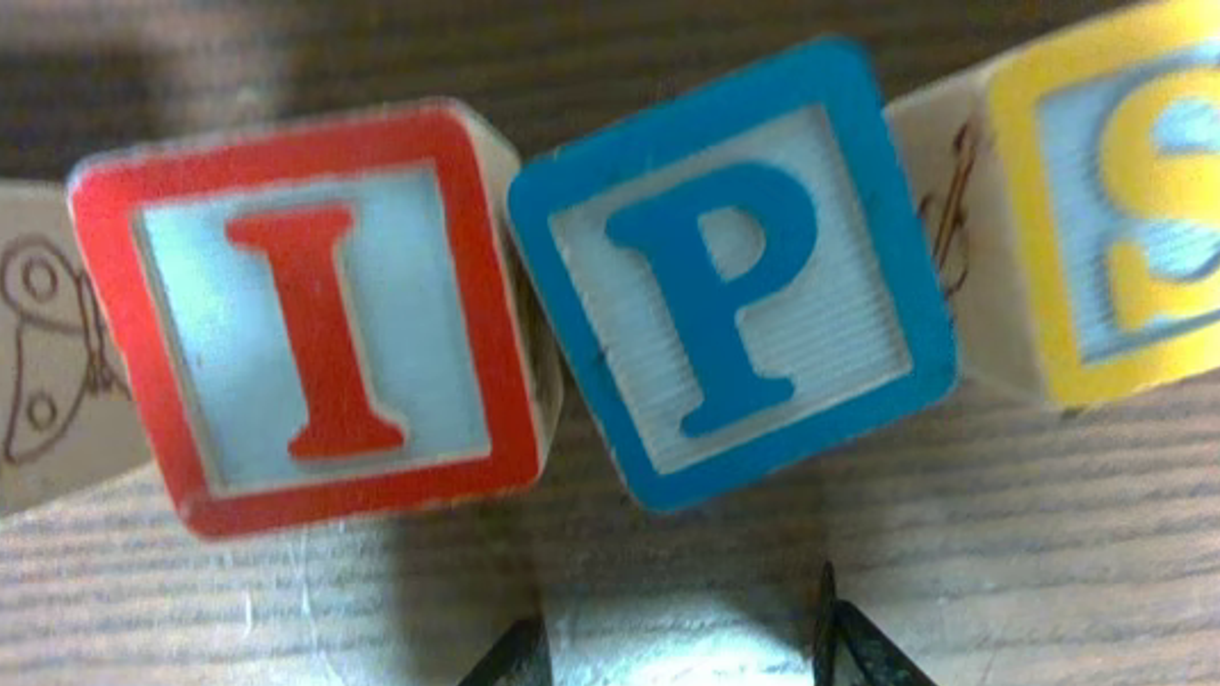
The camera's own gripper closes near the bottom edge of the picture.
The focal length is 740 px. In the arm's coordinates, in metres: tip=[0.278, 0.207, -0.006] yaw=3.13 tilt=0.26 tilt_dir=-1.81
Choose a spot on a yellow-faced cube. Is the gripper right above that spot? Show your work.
Yellow-faced cube: pixel (1139, 160)
Where the gripper would land: (664, 663)
Error right in the image ≈ 0.036 m
Error up in the image ≈ 0.060 m
Image right, in the arm's axes = (cos(yaw), sin(yaw)) = (cos(3.13), sin(3.13)) = (-1.000, 0.012)
Image up, in the arm's axes = (-sin(yaw), cos(yaw)) = (-0.012, -1.000)
Move = error right × image right + error up × image up = 0.036 × (-1.000, 0.012) + 0.060 × (-0.012, -1.000) = (-0.037, -0.060) m
New position = tip + move = (0.278, 0.207) + (-0.037, -0.060) = (0.241, 0.147) m
Length of the move = √((-0.037)² + (-0.060)²) = 0.070 m
Lined up (within 0.02 m)? 0.070 ≥ 0.02, so no
